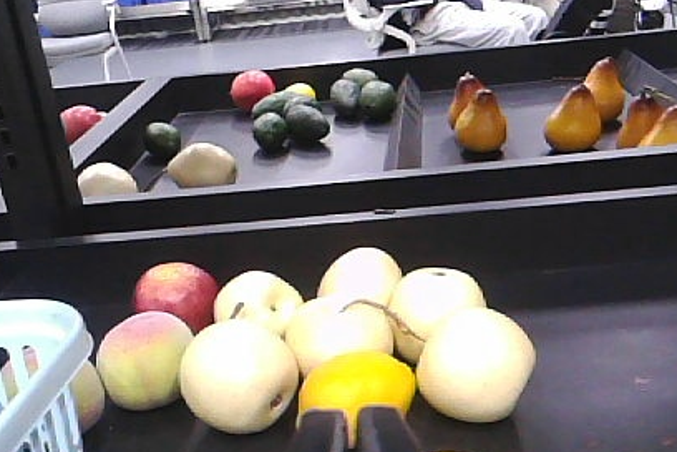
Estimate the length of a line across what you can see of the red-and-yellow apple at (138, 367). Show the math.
Physical span ~ 7.9 cm
Edge pixels: (129, 410), (152, 311)
Span in the image = sqrt((152 - 129)**2 + (410 - 311)**2) = 102 px
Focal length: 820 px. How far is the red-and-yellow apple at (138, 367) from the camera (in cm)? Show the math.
Distance from the camera = focal length * physical span / span in the image = 820 * 7.9 / 102 = 63.5 cm
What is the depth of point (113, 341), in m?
0.640
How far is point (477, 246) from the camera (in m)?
0.804
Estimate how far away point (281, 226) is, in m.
0.801
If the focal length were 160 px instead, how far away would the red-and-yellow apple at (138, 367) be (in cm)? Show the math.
Distance from the camera = focal length * physical span / span in the image = 160 * 7.9 / 102 = 12.4 cm
